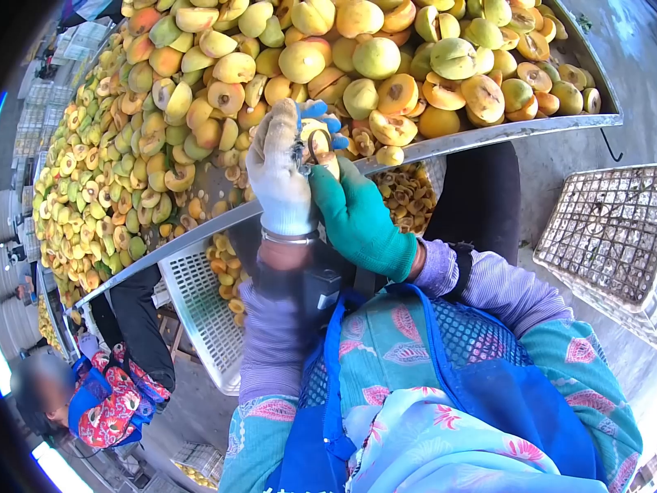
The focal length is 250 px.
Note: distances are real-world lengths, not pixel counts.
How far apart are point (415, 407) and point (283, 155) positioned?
0.209 m

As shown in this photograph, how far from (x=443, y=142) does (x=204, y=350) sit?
0.827 meters

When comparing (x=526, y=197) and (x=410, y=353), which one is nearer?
(x=410, y=353)

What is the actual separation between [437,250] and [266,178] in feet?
0.574

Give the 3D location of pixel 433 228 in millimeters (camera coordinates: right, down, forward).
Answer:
(175, -30, 395)

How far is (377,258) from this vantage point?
0.753 feet

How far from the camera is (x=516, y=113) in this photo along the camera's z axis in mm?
244

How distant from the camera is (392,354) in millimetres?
208

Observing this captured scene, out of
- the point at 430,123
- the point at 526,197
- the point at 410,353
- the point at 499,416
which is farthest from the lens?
the point at 526,197

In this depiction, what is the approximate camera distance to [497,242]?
0.325m

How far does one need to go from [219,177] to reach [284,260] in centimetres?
26.5

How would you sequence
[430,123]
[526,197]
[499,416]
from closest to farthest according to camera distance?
[499,416] < [430,123] < [526,197]

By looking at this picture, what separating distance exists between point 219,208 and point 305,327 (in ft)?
0.913

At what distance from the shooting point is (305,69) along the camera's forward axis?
0.267m

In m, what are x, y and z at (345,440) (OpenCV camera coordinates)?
(0.007, 0.130, 0.131)

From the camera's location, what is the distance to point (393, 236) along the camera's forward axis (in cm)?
23.2

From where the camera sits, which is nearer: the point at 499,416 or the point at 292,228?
the point at 499,416

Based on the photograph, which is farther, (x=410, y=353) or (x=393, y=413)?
(x=410, y=353)

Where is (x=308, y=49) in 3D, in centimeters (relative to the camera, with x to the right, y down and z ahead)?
(-3.3, -24.8, 24.7)

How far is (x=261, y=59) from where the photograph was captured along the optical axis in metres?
0.290

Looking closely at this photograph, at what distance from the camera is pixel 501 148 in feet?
1.078

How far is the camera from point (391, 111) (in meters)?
0.277

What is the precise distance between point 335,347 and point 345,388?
0.131 ft
